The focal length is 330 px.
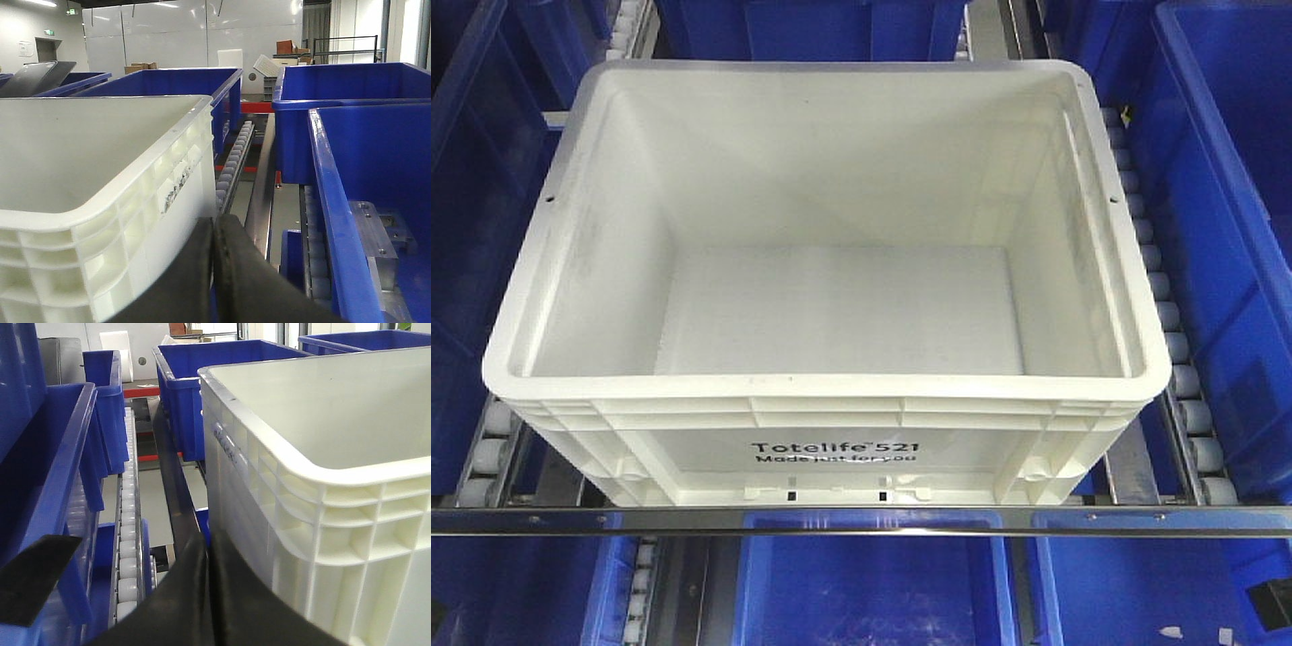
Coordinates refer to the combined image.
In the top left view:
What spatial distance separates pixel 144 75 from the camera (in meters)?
1.05

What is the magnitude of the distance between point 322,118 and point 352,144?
0.07 m

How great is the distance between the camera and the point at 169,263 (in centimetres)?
28.8

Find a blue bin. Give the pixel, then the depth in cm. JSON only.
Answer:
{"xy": [364, 175], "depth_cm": 58.5}

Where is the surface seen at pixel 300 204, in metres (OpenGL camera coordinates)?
(0.162, -0.102, -0.639)

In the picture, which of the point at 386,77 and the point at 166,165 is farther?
the point at 386,77

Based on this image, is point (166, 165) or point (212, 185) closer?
point (166, 165)

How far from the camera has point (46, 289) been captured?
7.30 inches

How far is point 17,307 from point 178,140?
0.523ft

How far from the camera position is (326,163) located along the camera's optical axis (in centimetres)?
36.6

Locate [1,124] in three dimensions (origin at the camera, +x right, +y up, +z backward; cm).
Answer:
(-31.3, 3.8, -49.2)

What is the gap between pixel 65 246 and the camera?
0.17 metres

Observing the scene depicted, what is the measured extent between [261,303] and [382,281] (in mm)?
394

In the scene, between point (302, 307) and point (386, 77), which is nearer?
point (302, 307)

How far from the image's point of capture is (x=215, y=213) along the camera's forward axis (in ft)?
1.41

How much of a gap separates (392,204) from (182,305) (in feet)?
1.98

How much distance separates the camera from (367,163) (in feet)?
1.90

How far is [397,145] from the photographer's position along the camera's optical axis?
558 millimetres
